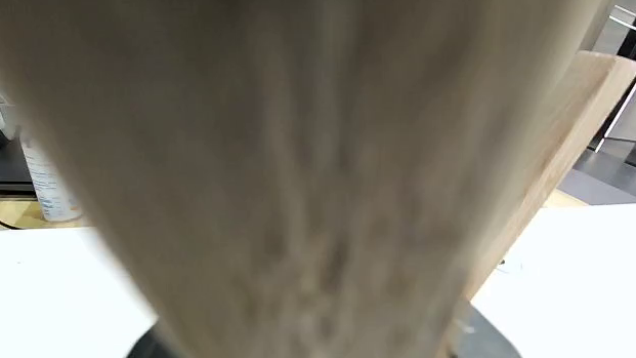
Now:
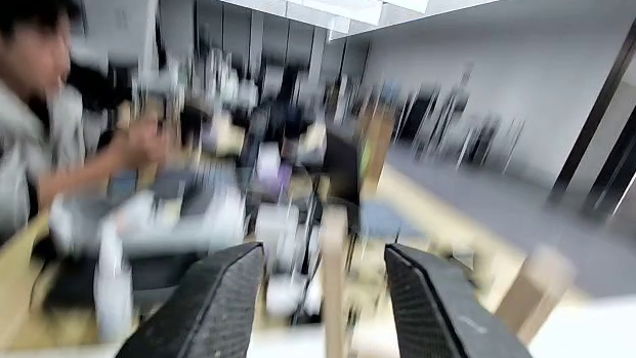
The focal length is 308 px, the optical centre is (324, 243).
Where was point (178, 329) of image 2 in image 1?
on the gripper
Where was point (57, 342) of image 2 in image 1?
out of view
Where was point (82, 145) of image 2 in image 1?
hidden
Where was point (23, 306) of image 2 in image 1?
out of view
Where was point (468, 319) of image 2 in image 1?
on the gripper
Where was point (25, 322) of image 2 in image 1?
out of view
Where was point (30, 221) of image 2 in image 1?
out of view
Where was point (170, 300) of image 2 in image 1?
on the gripper
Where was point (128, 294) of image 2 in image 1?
hidden
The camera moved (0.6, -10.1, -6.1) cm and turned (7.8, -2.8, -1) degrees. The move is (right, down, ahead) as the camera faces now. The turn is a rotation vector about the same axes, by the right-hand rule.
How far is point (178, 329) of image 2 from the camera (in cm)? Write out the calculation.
Same point in image 1: it moves with the camera, so can't triangulate
Depth ≈ 5.7 cm
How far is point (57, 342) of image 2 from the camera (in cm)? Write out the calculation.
Same point in image 1: out of view, so can't triangulate
Depth ≈ 40.1 cm
